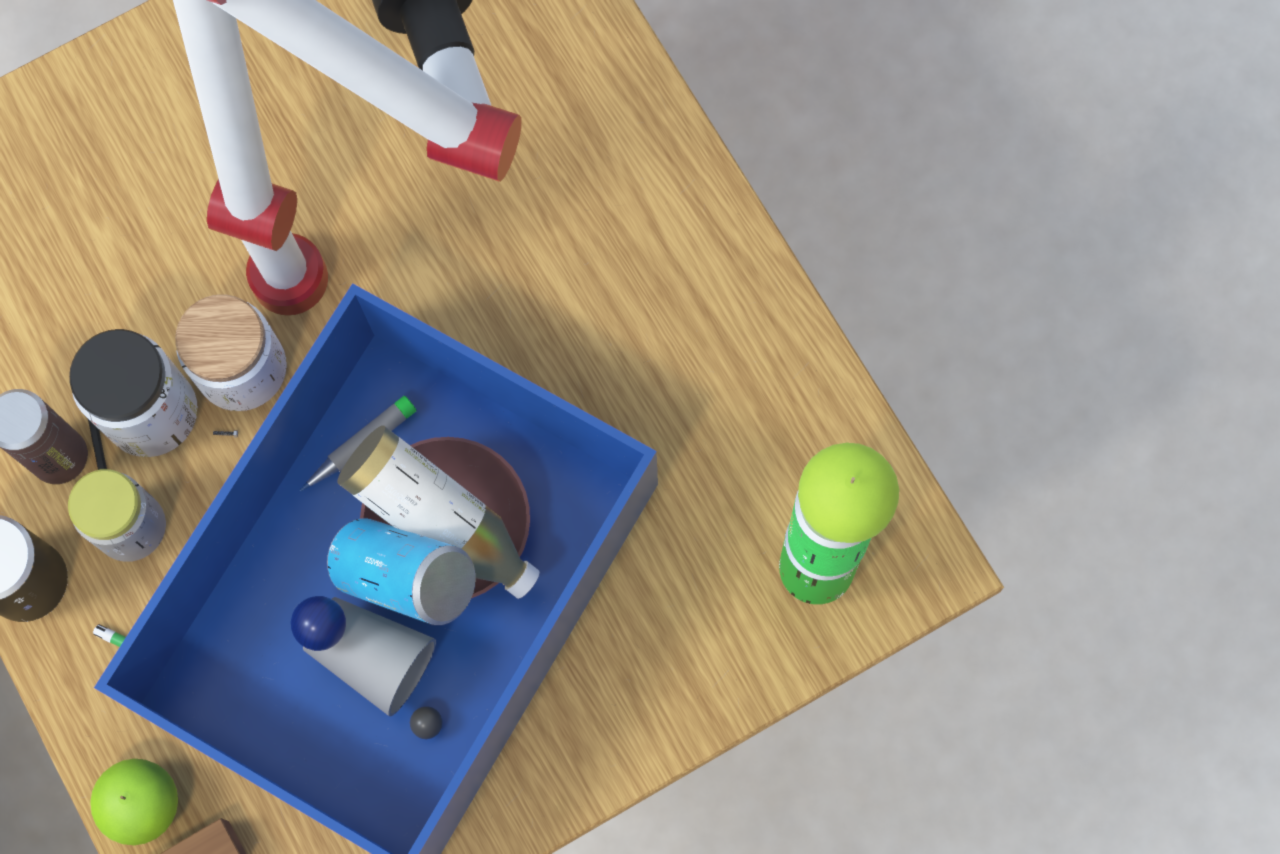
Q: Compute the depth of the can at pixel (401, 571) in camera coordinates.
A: The can at pixel (401, 571) sits about 172 cm away.
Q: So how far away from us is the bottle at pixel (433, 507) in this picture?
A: It's 176 cm away.
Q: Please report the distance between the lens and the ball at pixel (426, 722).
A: Close to 181 cm.
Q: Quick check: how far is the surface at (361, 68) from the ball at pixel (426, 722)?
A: Roughly 58 cm.
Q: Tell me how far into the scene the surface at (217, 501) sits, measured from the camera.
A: I'd say 177 cm.
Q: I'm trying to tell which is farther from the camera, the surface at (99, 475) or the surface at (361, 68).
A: The surface at (99, 475) is further.
